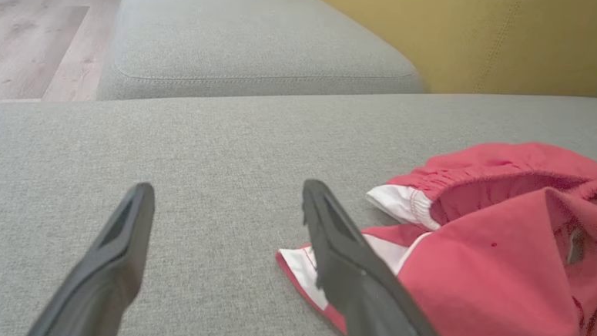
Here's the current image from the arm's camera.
[request] How far is the point at (115,179) located from the point at (231,206)?
a: 18.3 cm
b: 9.1 cm
[reply] b
[request] Which is at a greater distance from the camera, the point at (537,208) or the point at (231,206)?
a: the point at (231,206)
b: the point at (537,208)
[reply] a
[request] How much deeper does the point at (250,150) sit in the image than the point at (255,291)?
a: 11.0 cm
b: 17.4 cm
[reply] a
[request] Is the separation between the point at (115,179) and the camera under 17 cm?
a: Yes
b: No
[reply] b
[request] depth of the point at (207,117)
a: 23.9 cm
b: 37.1 cm
c: 57.4 cm
d: 88.8 cm
[reply] b
